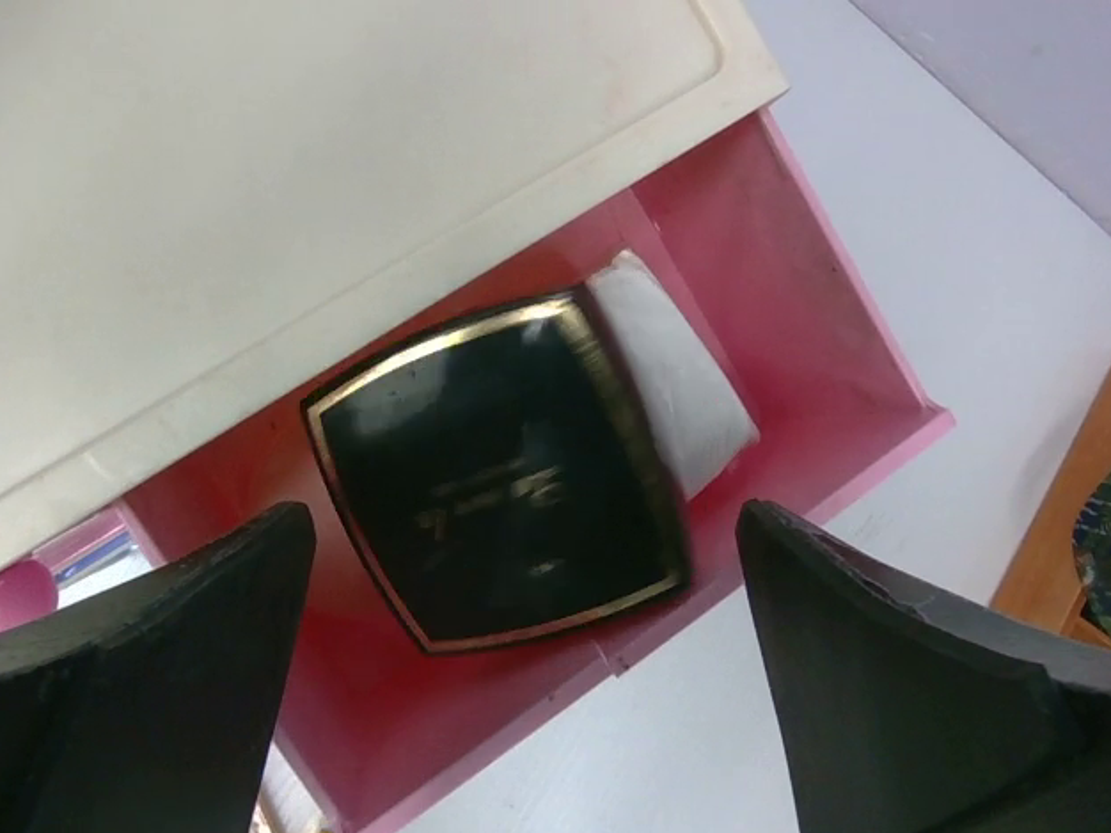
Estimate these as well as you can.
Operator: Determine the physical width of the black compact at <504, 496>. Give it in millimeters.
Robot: 60 mm
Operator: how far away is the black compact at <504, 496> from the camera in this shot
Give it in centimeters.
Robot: 14.5 cm
